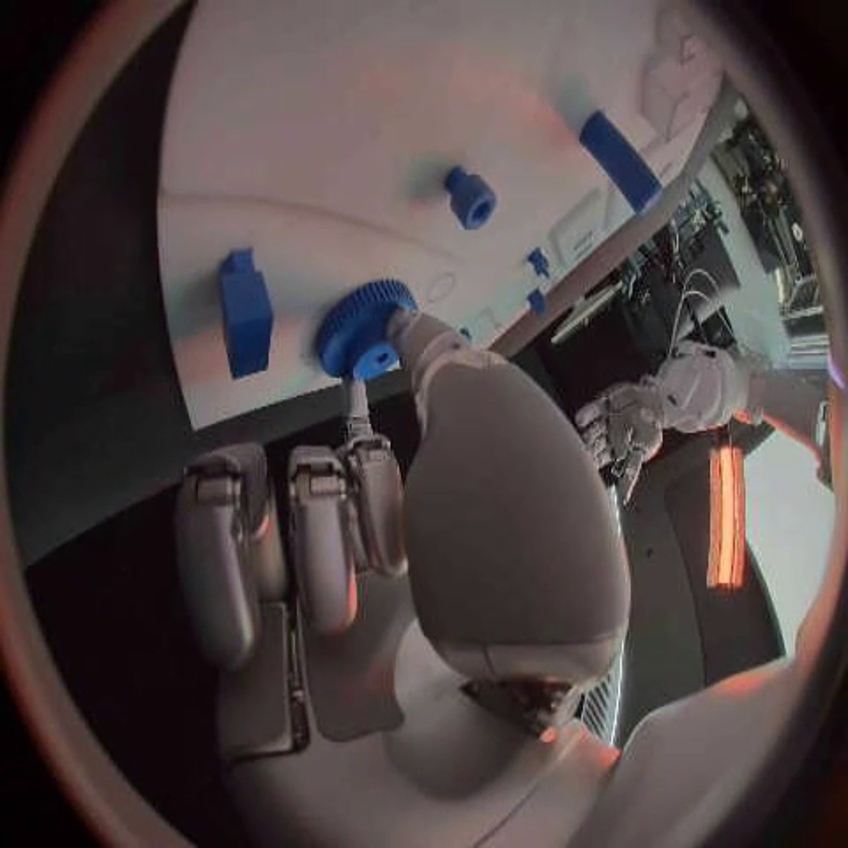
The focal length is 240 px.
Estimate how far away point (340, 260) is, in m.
0.083
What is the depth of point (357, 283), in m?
0.101
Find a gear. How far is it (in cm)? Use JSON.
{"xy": [363, 329], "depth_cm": 12.0}
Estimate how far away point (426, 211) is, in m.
0.084
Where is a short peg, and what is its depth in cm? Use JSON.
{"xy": [467, 196], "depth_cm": 5.9}
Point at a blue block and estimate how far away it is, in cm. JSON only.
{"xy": [246, 313], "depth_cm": 5.0}
